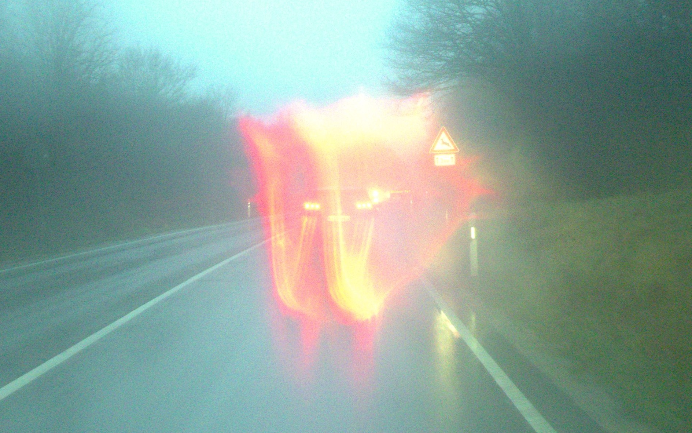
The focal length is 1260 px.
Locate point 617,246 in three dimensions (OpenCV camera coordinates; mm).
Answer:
(4495, 494, 20811)

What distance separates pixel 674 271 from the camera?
51.8 feet

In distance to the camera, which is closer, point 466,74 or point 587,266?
point 587,266

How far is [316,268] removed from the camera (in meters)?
26.1

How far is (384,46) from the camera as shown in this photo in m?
35.3

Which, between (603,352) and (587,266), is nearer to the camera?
(603,352)

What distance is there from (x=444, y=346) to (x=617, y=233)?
49.0ft

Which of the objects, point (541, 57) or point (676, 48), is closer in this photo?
point (676, 48)

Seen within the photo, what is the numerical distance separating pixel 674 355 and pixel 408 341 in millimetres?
24196

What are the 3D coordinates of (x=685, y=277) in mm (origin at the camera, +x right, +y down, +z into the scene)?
(4089, 727, 15126)

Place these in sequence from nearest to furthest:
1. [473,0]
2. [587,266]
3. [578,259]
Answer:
[587,266] < [578,259] < [473,0]

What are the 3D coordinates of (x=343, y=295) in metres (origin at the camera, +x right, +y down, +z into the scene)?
(-0.05, 1.63, 26.18)

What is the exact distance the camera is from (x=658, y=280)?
15500 millimetres

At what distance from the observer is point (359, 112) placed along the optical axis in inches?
1394

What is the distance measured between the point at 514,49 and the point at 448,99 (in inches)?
90.3

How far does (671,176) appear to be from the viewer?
108ft

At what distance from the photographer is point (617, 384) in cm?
1013

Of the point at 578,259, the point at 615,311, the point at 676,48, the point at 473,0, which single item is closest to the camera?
the point at 615,311

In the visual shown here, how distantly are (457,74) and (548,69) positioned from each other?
2.53 metres

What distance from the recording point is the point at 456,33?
115ft

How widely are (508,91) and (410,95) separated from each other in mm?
2752

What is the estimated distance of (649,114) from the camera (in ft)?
120

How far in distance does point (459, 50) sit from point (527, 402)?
26991 mm
